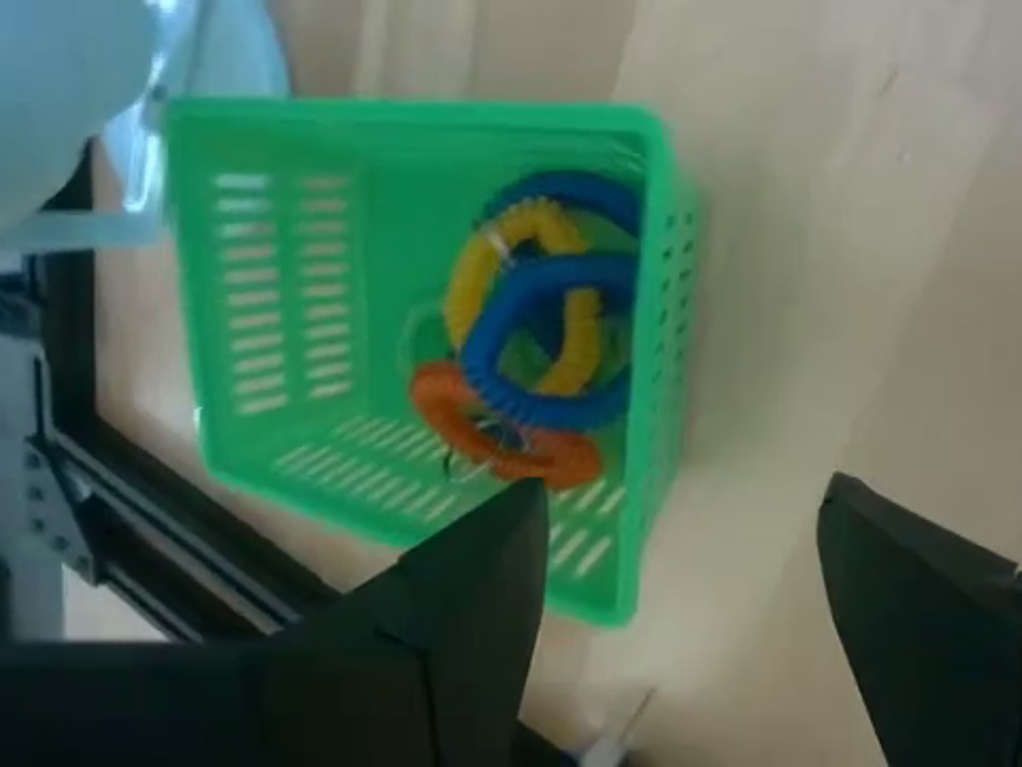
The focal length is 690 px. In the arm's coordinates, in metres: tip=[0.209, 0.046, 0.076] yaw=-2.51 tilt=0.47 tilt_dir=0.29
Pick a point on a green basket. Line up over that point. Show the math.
Green basket: pixel (328, 190)
Going straight down, the gripper lands at: (795, 402)
Gap right in the image ≈ -0.151 m
Gap up in the image ≈ 0.060 m
Image right, in the arm's axes = (cos(yaw), sin(yaw)) = (cos(-2.51), sin(-2.51)) = (-0.807, -0.590)
Image up, in the arm's axes = (-sin(yaw), cos(yaw)) = (0.590, -0.807)
Move = gap right × image right + gap up × image up = -0.151 × (-0.807, -0.590) + 0.060 × (0.590, -0.807) = (0.157, 0.041) m
Goal = tip + move = (0.209, 0.046) + (0.157, 0.041) = (0.366, 0.087) m
Distance to move = √(0.157² + 0.041²) = 0.162 m
Already lined up (within 0.02 m)? 0.162 ≥ 0.02, so no
